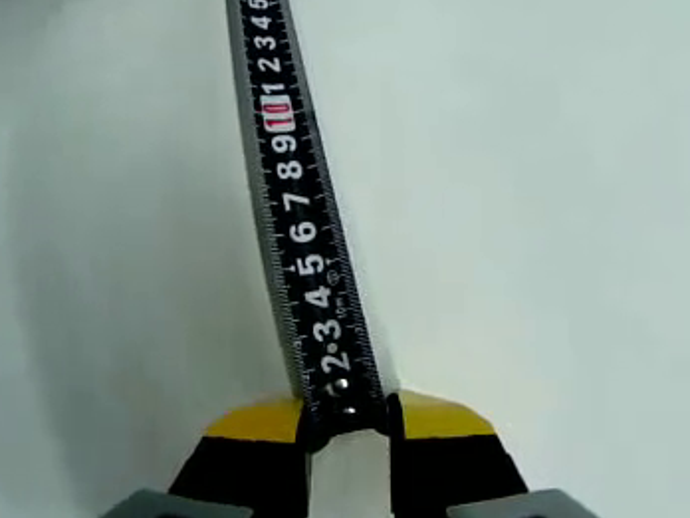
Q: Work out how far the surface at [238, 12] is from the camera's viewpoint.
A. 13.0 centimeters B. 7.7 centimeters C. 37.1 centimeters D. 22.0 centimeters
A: A. 13.0 centimeters
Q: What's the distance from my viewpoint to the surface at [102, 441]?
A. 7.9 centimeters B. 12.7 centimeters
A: B. 12.7 centimeters
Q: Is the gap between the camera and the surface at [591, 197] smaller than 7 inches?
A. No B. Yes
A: B. Yes
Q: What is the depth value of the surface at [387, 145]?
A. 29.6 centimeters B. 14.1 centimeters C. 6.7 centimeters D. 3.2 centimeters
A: B. 14.1 centimeters
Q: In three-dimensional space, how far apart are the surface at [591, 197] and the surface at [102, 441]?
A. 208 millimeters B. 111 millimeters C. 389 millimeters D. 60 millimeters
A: A. 208 millimeters
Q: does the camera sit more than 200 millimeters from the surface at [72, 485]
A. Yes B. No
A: B. No
